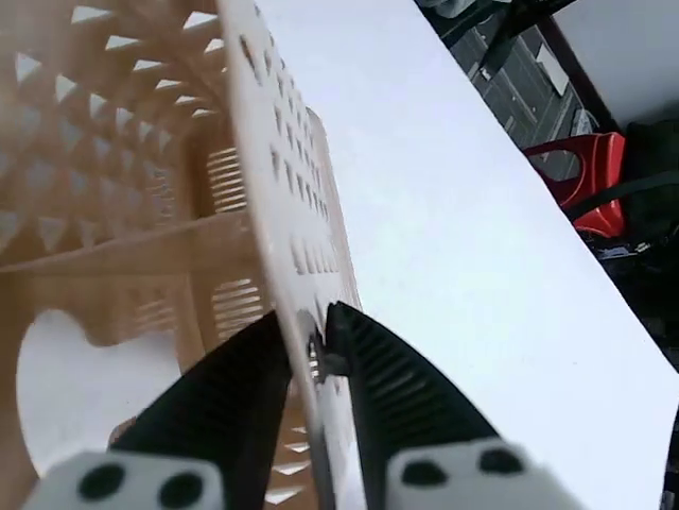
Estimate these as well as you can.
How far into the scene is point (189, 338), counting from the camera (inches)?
8.9 in.
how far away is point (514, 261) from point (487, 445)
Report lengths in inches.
Best guess: 13.0 in.
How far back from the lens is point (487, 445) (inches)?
Approximately 3.2 in.
